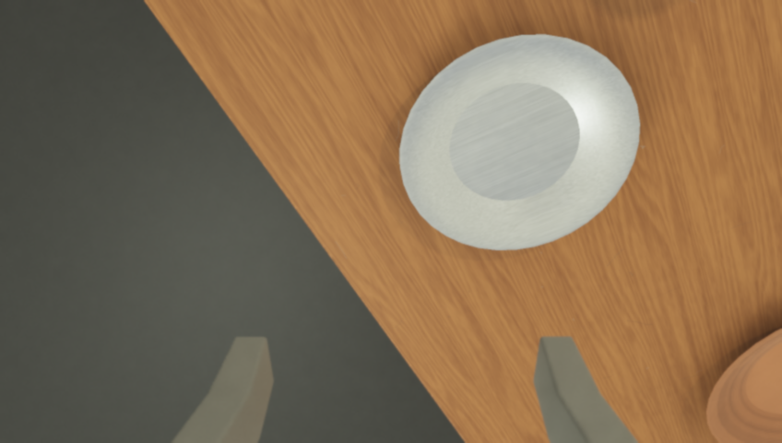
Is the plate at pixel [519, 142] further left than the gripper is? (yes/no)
no
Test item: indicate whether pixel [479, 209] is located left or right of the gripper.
Confirmed: right.
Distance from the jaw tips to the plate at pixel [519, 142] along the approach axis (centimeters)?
That'd be 25.5 cm.
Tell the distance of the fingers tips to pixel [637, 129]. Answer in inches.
The gap is 11.5 in.
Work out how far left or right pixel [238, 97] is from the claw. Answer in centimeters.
About 10.6 cm to the left, I think.
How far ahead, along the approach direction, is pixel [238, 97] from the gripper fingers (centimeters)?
Pixel [238, 97] is 25.0 cm ahead.
